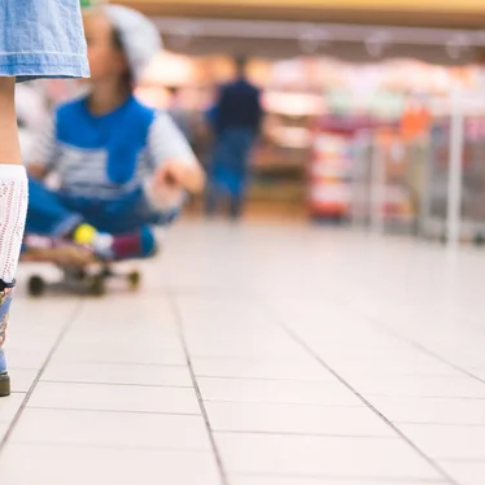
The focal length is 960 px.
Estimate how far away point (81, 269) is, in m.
3.092
